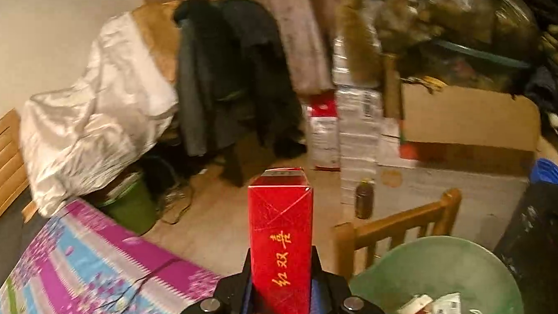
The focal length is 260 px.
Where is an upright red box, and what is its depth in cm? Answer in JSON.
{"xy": [281, 245], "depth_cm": 8.9}
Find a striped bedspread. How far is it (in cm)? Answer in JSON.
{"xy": [86, 295], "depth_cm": 37.2}
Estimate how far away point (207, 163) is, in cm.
169.2
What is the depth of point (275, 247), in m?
0.089
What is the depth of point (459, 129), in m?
0.452
